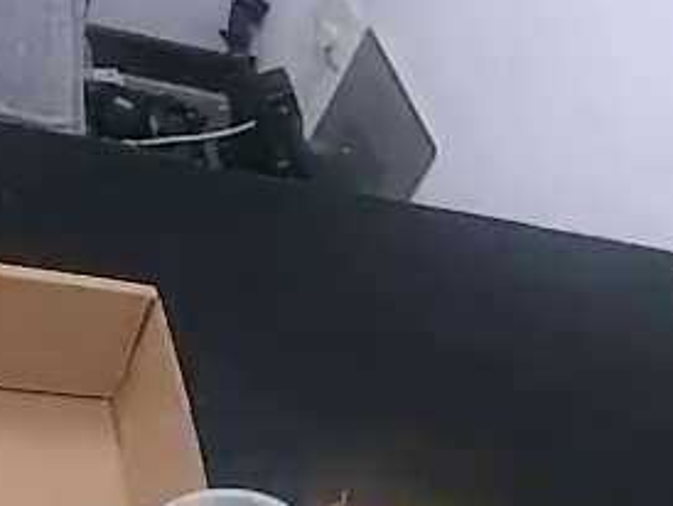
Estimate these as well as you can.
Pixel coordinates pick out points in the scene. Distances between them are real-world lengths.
**If I drew a straight line from point (524, 94) to point (458, 271), how long would it be? Tell me briefly.**
Somewhere around 62 centimetres.

**depth of point (458, 271)
Tell me briefly.**
That's 54 centimetres.

**camera to point (35, 222) distance pls
Tell me briefly.**
Looks like 45 centimetres.

**Could you tell me how far apart point (141, 155) and point (38, 210) really are? Tell me briefly.**
Estimated: 7 centimetres.

